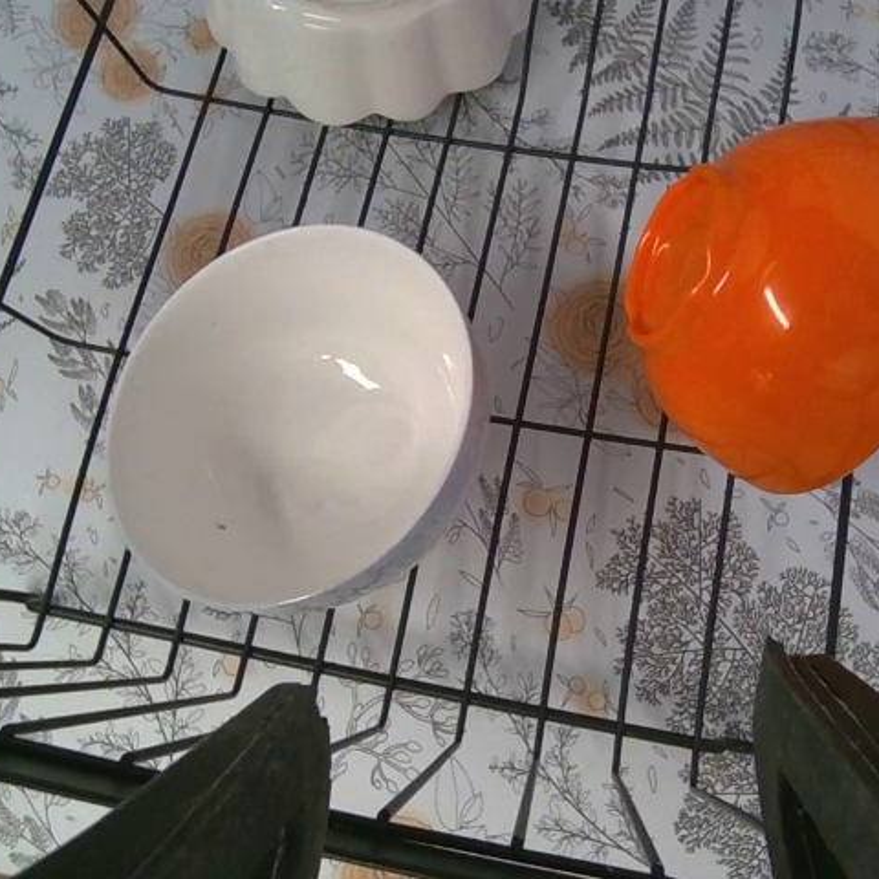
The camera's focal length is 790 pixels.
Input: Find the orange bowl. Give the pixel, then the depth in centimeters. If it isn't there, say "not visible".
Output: x=803, y=303, 20.1 centimeters
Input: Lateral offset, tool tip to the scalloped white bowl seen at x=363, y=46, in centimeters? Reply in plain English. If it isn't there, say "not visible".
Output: Looks like 6.8 centimeters left.
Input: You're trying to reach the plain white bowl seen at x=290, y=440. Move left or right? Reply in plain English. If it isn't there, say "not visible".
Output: Left, as far as I can tell.
